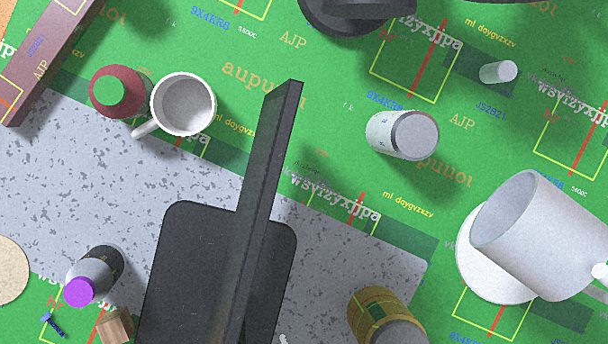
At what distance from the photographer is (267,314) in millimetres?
758

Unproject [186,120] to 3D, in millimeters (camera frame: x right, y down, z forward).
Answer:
(-143, -63, 729)

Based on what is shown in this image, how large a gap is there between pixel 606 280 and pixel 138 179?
0.519m

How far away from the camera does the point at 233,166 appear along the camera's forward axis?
2.445 ft

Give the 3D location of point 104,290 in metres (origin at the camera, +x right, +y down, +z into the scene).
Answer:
(-0.216, 0.128, 0.641)

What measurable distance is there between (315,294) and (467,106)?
30.8 centimetres

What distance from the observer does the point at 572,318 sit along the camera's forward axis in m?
0.814

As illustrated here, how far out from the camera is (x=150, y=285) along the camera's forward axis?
0.738m

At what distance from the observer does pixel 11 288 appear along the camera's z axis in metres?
0.726

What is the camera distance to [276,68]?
73.9 centimetres

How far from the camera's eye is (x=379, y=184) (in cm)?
76.7

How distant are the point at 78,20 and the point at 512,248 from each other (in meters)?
0.513

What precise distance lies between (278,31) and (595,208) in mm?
474

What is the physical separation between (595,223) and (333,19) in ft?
1.223

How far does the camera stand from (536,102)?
77.9 centimetres

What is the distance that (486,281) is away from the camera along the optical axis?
2.562ft

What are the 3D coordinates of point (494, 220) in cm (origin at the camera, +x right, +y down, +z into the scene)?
(16.6, 4.2, 53.0)
